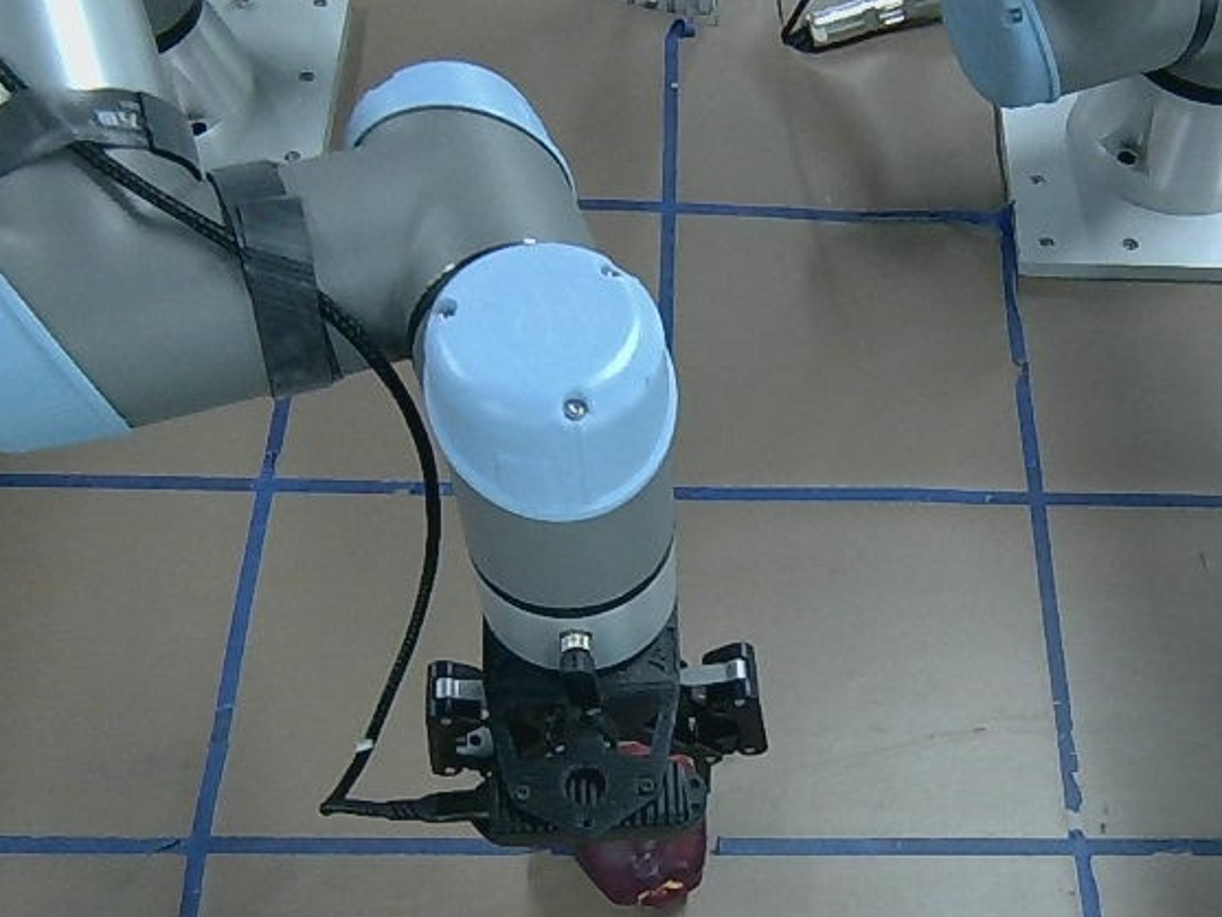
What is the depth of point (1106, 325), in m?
1.05
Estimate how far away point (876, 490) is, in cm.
98.1
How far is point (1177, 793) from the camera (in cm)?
88.4
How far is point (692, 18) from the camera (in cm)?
118.5
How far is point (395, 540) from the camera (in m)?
0.94
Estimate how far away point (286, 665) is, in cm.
89.8
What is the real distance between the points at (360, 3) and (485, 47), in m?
0.10
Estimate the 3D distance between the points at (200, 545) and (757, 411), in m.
0.36
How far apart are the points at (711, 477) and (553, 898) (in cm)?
29.4
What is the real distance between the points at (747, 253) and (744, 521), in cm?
23.2
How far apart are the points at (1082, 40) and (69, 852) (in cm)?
74.4
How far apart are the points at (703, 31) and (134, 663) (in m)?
0.64
